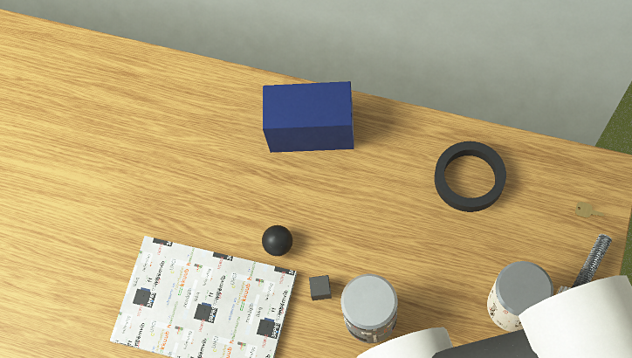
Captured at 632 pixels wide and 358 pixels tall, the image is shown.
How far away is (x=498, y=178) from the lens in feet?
4.21

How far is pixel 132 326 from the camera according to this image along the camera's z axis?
49.55 inches

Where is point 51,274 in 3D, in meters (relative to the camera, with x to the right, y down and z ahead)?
(-0.396, 0.143, 1.310)

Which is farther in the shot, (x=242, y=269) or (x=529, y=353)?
(x=242, y=269)

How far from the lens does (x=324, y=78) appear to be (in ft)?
6.66

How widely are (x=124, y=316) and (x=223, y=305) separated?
0.14 metres

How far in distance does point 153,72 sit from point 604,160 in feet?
2.34

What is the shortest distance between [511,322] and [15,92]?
855mm

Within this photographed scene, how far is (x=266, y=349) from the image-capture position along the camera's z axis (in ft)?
4.04

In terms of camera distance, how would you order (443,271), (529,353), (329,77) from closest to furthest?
1. (529,353)
2. (443,271)
3. (329,77)

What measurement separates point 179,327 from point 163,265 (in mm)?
95

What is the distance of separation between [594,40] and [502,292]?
0.63m

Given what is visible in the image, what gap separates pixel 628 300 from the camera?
78.3 cm

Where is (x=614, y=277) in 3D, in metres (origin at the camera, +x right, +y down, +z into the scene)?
(0.267, 0.088, 0.789)

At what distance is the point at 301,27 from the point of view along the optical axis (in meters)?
1.84

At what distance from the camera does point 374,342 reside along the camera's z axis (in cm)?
122.9

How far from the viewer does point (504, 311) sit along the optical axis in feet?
3.75

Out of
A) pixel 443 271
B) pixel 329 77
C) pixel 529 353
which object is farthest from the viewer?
pixel 329 77

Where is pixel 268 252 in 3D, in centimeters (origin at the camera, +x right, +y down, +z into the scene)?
(-6.9, 10.6, 126.9)

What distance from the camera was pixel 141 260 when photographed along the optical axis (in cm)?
129.2

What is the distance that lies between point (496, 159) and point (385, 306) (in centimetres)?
30.1
